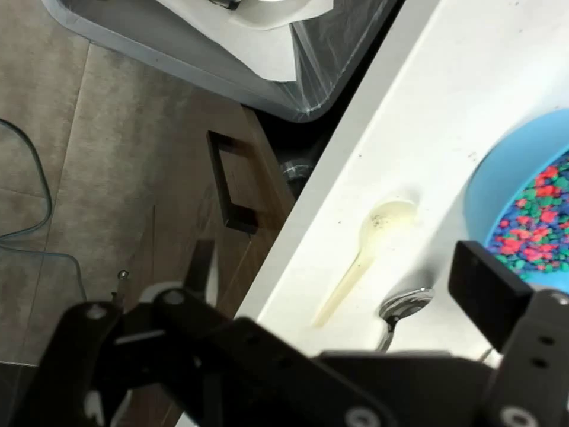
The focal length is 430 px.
Quick sanity check: the spot at (396,81) more than 16 inches out from the camera? Return a boolean. false
What depth does the camera see the metal spoon at pixel (404,303) at? about 14.9 inches
Need the closer of the spot at (163,229) and the spot at (297,214) to the camera. the spot at (297,214)
What is the depth value of the cream plastic spoon at pixel (366,255)? about 14.1 inches
